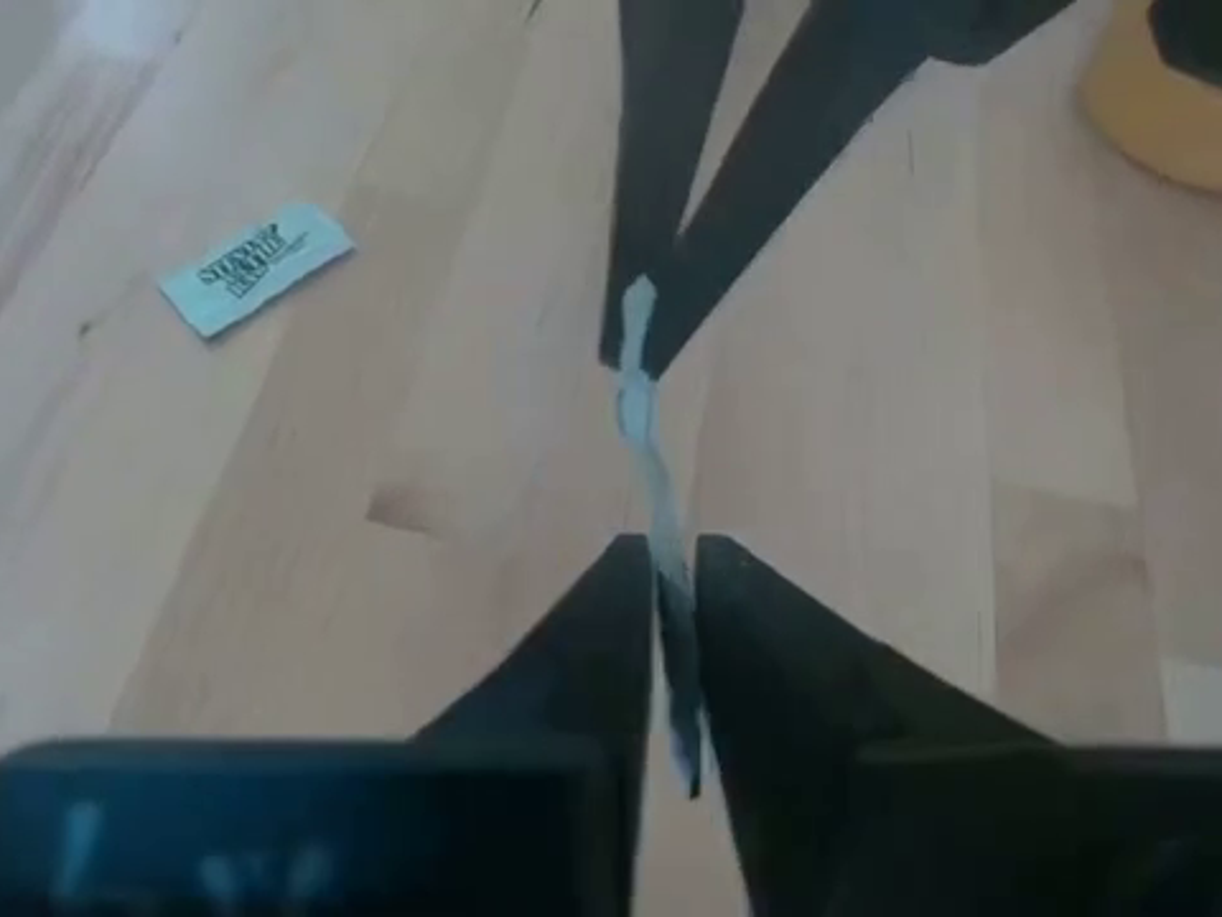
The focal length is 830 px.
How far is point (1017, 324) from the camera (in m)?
0.291
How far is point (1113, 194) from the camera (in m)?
0.324
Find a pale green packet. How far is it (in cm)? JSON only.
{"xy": [222, 289], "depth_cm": 27.4}
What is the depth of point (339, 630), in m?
0.226
